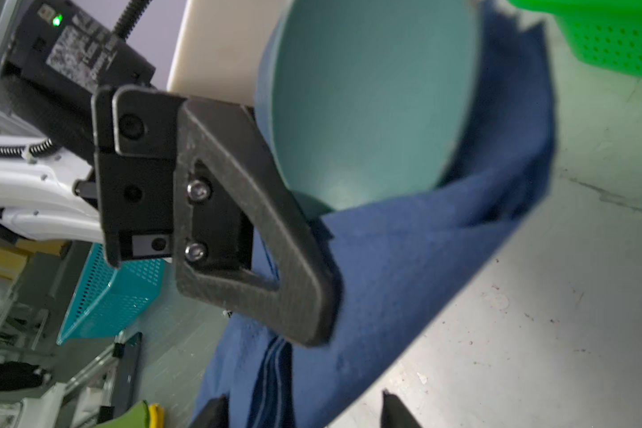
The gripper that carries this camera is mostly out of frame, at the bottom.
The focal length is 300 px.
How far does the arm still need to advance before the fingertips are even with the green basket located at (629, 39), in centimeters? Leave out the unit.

16.0

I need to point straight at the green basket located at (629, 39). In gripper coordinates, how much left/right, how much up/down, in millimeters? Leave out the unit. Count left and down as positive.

(-214, -109)

